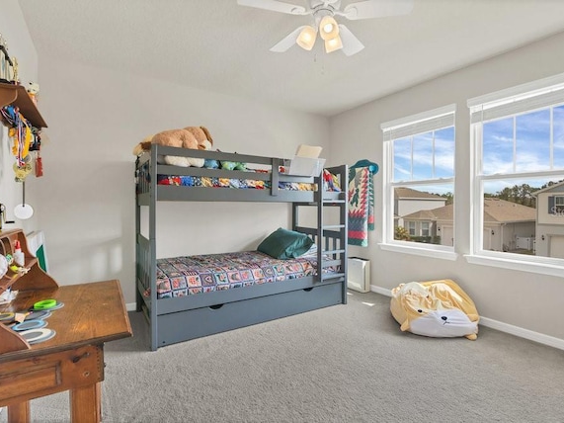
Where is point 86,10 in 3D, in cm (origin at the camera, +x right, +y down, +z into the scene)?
(-136, -140, 225)

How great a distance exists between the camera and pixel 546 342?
2.47 m

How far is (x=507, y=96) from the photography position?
2.71 metres

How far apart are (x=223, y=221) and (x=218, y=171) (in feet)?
4.01

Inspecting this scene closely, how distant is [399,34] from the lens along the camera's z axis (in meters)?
2.43

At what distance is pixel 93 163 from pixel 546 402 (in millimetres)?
4024

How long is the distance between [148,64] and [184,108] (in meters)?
0.62

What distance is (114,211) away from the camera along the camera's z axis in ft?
10.9

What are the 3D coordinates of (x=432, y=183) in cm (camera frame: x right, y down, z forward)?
(168, -31, 345)

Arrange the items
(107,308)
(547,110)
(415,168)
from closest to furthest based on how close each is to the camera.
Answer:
(107,308)
(547,110)
(415,168)

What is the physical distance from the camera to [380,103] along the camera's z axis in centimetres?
393

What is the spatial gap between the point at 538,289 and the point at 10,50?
13.7 ft

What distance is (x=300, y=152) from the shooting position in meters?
3.16

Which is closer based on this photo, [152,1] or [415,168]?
[152,1]

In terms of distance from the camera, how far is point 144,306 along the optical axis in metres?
3.07

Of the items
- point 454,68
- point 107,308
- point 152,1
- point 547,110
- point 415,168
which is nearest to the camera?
point 107,308

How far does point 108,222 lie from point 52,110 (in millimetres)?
1159

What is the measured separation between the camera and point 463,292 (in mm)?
3013

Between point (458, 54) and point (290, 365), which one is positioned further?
point (458, 54)

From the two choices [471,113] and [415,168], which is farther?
[415,168]

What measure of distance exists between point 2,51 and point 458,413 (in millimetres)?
3094

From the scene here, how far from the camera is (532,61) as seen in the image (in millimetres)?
2558

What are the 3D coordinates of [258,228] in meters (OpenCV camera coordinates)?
(-0.30, 0.23, 4.14)
